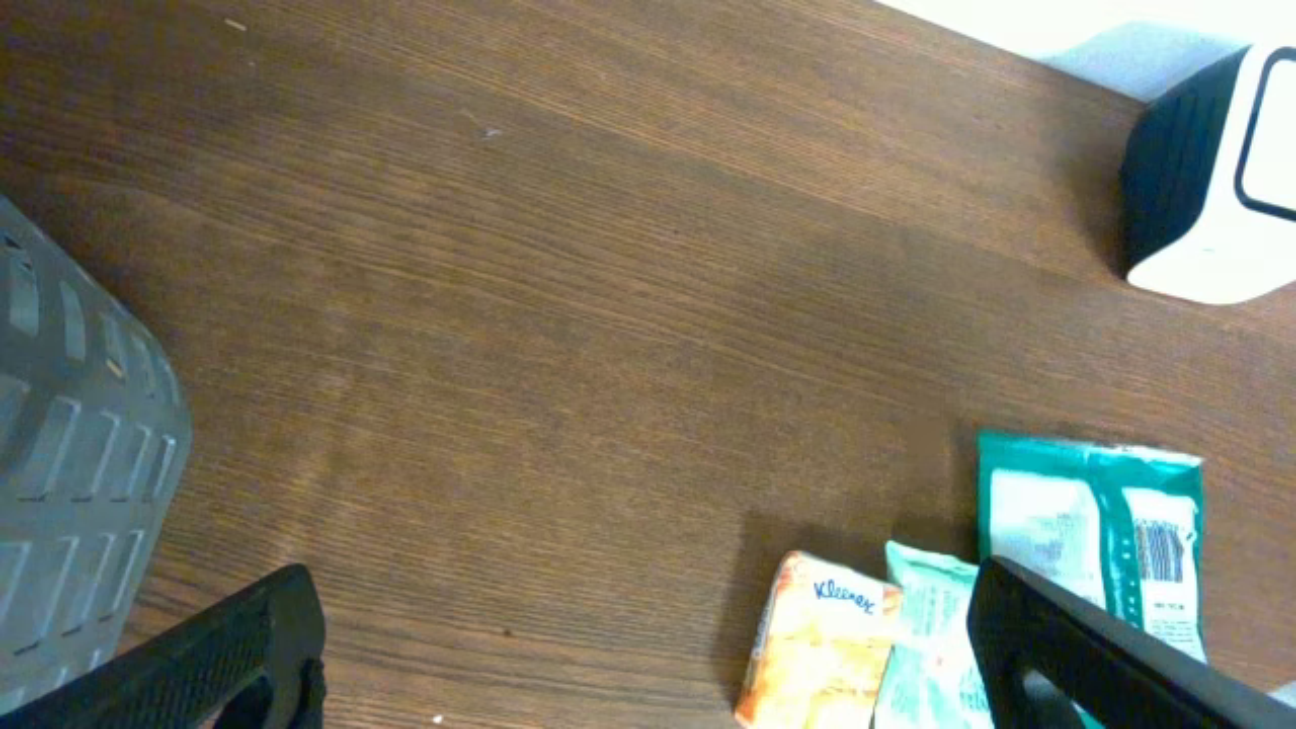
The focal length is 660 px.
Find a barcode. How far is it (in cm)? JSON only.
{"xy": [1159, 533], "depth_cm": 34.5}
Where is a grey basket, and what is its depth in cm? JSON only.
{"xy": [96, 428], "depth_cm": 18.7}
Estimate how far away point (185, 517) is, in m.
0.259
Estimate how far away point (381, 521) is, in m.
0.276
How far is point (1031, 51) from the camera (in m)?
0.424
